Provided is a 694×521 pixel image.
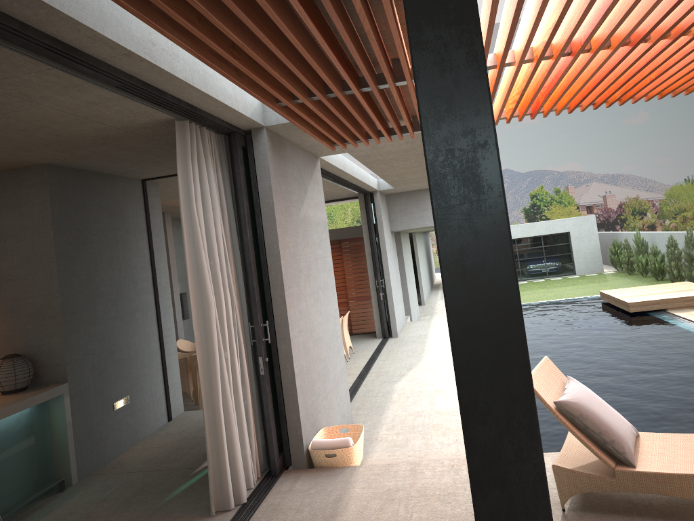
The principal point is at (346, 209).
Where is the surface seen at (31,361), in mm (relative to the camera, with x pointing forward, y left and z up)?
(5511, 2903, -1395)

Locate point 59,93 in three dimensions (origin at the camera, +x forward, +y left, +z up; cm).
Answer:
(363, 174, 70)

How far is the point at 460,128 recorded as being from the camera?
3.32 ft

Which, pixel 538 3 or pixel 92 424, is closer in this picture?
pixel 538 3

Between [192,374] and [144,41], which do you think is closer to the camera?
[144,41]

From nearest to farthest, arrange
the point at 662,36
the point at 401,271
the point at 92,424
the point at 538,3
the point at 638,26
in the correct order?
the point at 538,3, the point at 638,26, the point at 662,36, the point at 92,424, the point at 401,271

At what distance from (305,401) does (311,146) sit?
2.71m

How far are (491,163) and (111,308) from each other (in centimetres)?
612

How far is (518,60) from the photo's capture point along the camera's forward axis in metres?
3.53

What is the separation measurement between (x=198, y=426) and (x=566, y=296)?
56.9 ft

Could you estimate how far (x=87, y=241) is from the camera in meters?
6.11

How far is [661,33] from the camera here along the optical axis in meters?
3.37

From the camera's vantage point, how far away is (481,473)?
3.24ft

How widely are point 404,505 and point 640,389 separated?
4279 mm

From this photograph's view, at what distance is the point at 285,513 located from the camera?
14.0 feet

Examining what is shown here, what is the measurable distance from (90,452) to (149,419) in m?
1.12

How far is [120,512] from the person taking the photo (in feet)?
15.2

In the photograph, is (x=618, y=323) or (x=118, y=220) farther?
(x=618, y=323)

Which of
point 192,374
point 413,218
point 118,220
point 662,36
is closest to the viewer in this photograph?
point 662,36

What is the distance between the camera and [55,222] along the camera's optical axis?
223 inches

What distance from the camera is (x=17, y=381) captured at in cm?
530

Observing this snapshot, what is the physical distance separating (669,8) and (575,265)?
27881mm

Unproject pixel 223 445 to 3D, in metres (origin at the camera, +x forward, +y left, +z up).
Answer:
(4.44, 0.92, -1.74)
